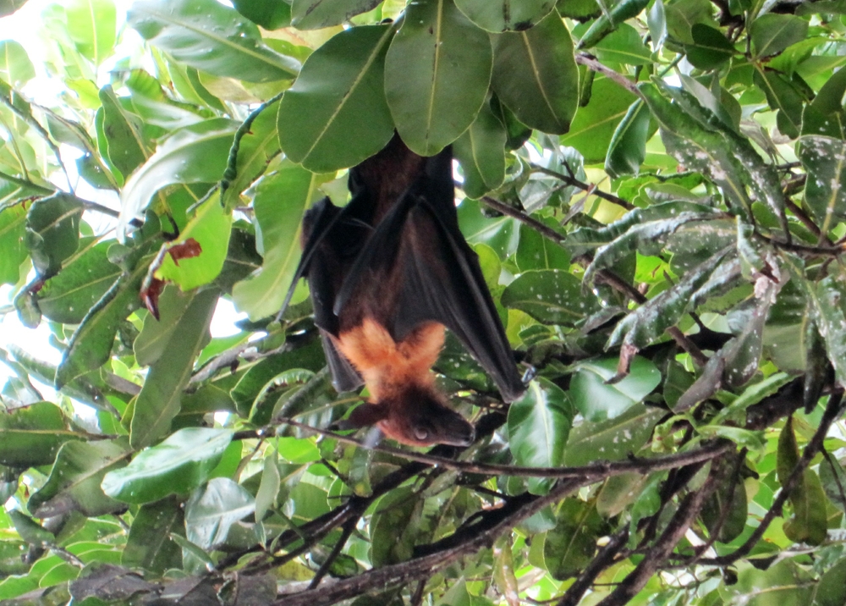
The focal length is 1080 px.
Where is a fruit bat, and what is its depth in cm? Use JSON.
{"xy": [400, 294], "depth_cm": 86.8}
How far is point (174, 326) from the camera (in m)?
0.77
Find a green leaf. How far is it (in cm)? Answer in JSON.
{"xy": [172, 373], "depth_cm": 75.9}
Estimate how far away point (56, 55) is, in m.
0.95
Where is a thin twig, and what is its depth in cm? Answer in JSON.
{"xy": [539, 472], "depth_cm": 66.6}
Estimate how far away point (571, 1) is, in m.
0.68
